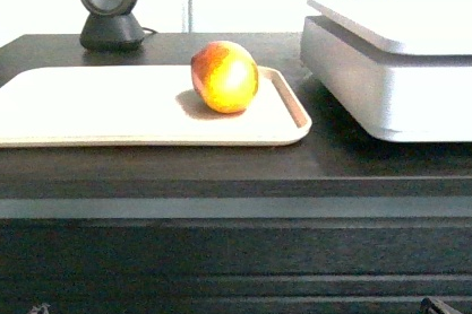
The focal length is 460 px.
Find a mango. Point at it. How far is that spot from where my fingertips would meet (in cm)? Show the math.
Where the fingertips would meet: pixel (231, 313), depth ≈ 10.0 cm
Mango: pixel (225, 76), depth ≈ 40.6 cm
Forward = object depth - fingertip depth = 40.6 - 10.0 = 30.6 cm
Right of the fingertips ≈ 2.1 cm
Down from the fingertips ≈ -14.3 cm
Total distance = √(forward² + right² + down²) = √(30.6² + 2.1² + (-14.3)²) = 33.8 cm
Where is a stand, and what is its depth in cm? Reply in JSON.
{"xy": [110, 1], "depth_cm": 67.5}
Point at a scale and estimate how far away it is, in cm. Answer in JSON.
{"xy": [429, 94], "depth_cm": 31.6}
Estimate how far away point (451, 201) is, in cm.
32.7
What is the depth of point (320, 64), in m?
0.47
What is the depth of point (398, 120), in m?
0.32
